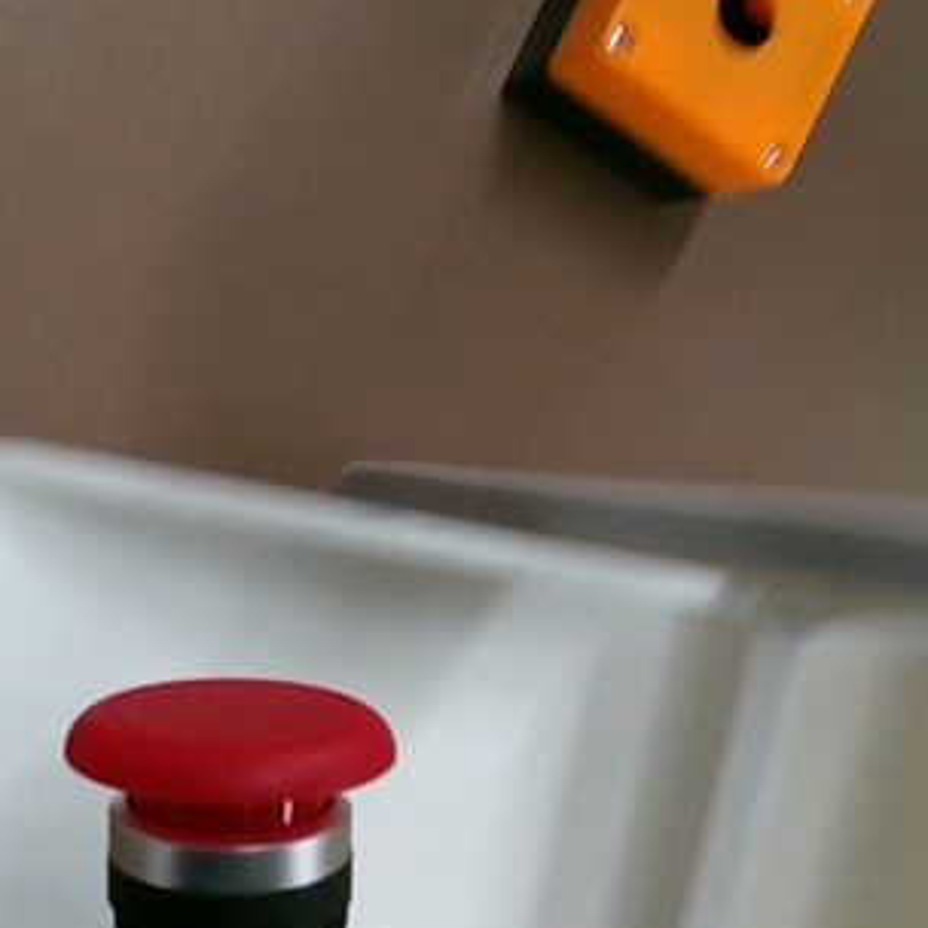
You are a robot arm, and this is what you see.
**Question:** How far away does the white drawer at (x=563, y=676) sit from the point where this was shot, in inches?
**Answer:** roughly 10.1in

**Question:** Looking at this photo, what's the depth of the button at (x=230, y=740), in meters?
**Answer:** roughly 0.133m

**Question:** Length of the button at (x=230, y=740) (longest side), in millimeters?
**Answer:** roughly 37mm

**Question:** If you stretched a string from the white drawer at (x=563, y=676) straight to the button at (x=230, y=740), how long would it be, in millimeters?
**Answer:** roughly 139mm

